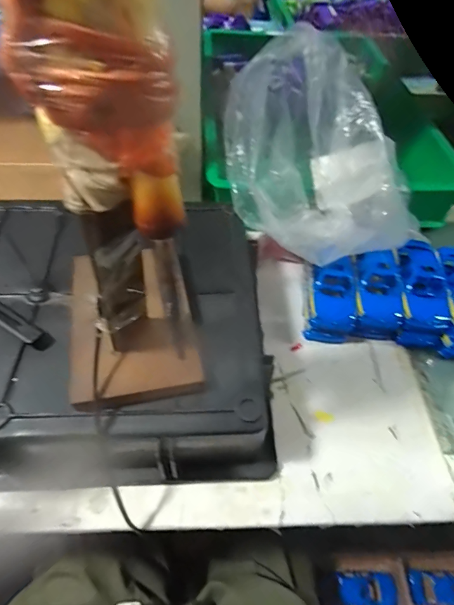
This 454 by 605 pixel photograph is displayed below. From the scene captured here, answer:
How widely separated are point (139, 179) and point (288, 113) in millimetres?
350

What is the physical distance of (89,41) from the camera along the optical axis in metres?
0.114

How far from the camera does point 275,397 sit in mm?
387

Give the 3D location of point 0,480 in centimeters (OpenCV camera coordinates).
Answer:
(-20.4, 16.0, 32.5)

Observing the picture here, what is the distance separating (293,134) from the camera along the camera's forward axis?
448 millimetres

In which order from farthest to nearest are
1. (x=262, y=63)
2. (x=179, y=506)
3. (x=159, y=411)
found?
(x=262, y=63)
(x=179, y=506)
(x=159, y=411)

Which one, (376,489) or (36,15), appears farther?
(376,489)

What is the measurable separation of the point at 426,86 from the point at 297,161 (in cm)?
62.0

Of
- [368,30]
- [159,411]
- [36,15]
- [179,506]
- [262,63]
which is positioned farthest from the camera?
[368,30]

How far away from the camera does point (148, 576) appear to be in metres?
0.484

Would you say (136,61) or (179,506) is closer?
(136,61)

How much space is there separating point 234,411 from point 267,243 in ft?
0.895

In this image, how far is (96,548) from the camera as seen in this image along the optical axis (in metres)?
0.491

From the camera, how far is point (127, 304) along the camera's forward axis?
274 mm

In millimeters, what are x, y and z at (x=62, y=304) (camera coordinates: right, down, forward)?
(-158, 2, 347)

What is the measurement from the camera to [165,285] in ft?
0.644

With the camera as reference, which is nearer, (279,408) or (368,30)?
(279,408)

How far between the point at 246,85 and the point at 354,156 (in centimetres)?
17.2

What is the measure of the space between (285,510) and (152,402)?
6.35 inches

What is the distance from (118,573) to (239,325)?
388 millimetres

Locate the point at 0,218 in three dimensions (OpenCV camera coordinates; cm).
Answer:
(-25.3, -9.4, 40.4)

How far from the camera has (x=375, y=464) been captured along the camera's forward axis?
350 millimetres

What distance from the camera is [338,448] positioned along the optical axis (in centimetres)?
35.9
